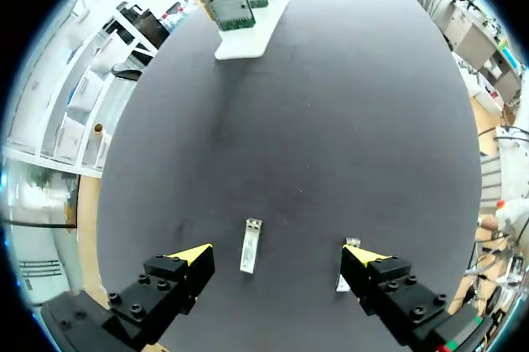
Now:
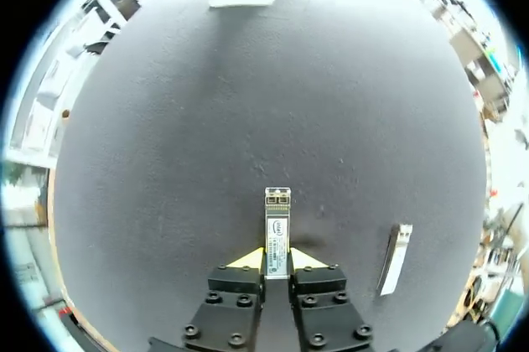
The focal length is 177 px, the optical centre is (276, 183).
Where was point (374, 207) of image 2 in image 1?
[328, 225]
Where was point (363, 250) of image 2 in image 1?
[319, 255]
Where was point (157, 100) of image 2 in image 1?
[184, 146]
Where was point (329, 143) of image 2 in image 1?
[295, 180]
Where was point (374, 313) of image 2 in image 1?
[334, 308]
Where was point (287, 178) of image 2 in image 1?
[265, 204]
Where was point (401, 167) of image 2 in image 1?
[357, 195]
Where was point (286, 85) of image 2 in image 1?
[268, 138]
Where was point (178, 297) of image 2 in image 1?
hidden
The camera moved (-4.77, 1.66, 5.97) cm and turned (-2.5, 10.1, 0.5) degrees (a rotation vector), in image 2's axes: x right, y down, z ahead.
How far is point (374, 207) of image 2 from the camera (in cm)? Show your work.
In image 1: (328, 225)
Lens distortion: too large to triangulate
Estimated depth ≈ 11.1 cm
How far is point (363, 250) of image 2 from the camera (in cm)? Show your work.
In image 1: (319, 255)
Lens distortion: too large to triangulate
Estimated depth ≈ 10.8 cm
